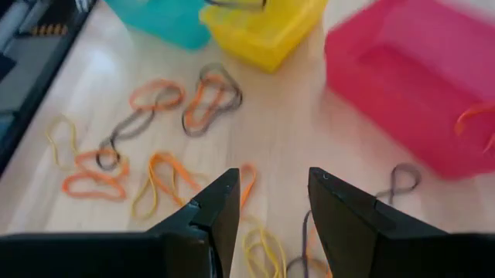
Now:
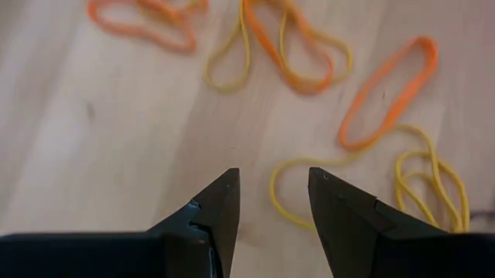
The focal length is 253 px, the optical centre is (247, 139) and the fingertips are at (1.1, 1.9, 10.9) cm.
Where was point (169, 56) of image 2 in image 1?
[111, 203]
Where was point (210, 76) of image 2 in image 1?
[135, 211]
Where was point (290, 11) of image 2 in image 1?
[174, 166]
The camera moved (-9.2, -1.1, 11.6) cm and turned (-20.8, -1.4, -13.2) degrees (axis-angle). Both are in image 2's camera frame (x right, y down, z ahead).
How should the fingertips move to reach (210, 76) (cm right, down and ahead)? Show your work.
Match in image 1: (135, 211)
Lens distortion: small
With the camera's turn undone = (135, 211) rotated by (20.8, 1.4, 13.2) degrees = (142, 92)
Disparity in x = 142 - 210 = -68 px
Pixels from centre = 142 - 247 = -105 px
Depth = (focal length * move right - pixels from centre * move ahead) / disparity = (253 * (-9.2) - (-105) * 11.6) / (-68) = (-2327.6 - (-1218)) / (-68) = -1109.6 / (-68) = 16.3 cm
Right of the camera = (x - centre x) * depth / focal length = (210 - 247) * 16.3 / 253 = -2.4 cm
Down from the camera = (y - centre y) * depth / focal length = (76 - 139) * 16.3 / 253 = -4.1 cm
From the fingertips = (right, down, depth) - fingertips = (-2.4, -4.1, 16.3) - (1.1, 1.9, 10.9) = (-3.5, -6.0, 5.4) cm
Between the fingers? no
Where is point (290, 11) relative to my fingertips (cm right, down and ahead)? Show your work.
Match in image 1: (174, 166)
Lens distortion: small
With the camera's turn undone = (174, 166) rotated by (20.8, 1.4, 13.2) degrees = (184, 56)
Disparity in x = 184 - 290 = -106 px
Pixels from centre = 184 - 247 = -63 px
Depth = (focal length * move right - pixels from centre * move ahead) / disparity = (253 * (-9.2) - (-63) * 11.6) / (-106) = (-2327.6 - (-730.8)) / (-106) = -1596.8 / (-106) = 15.1 cm
Right of the camera ≈ 2.6 cm
Down from the camera ≈ -7.8 cm
From the fingertips = (right, down, depth) - fingertips = (2.6, -7.8, 15.1) - (1.1, 1.9, 10.9) = (1.5, -9.7, 4.2) cm
Between the fingers? no
